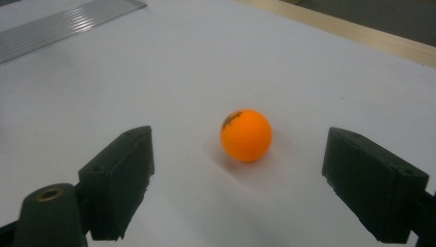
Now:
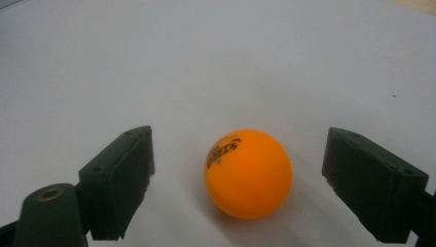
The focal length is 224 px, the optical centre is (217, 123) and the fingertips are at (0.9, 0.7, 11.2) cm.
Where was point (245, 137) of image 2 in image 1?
[246, 113]
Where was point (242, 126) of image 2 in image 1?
[243, 107]
